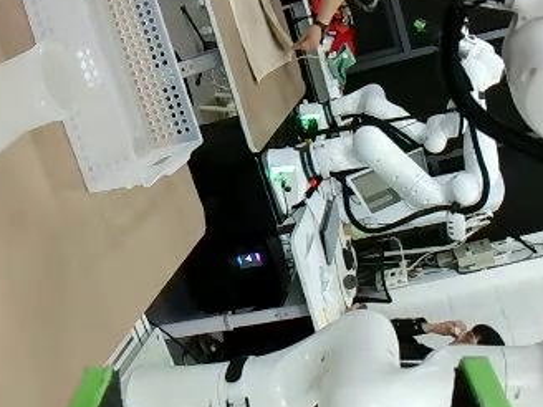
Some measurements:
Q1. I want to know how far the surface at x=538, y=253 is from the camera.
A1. 443.2 cm

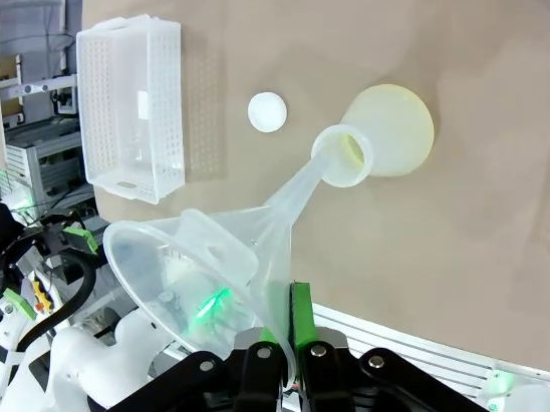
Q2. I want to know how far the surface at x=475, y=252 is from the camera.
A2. 38.8 cm

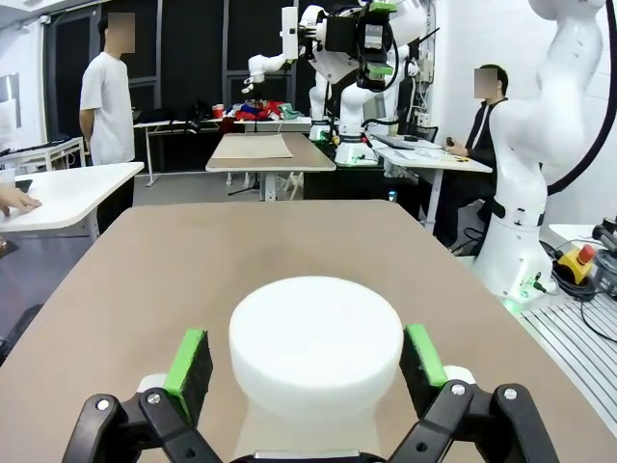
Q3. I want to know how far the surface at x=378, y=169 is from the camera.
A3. 172.3 cm

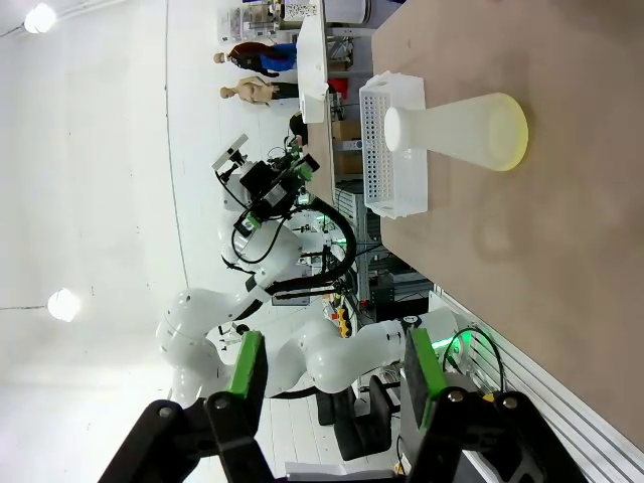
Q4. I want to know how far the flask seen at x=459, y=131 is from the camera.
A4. 36.5 cm

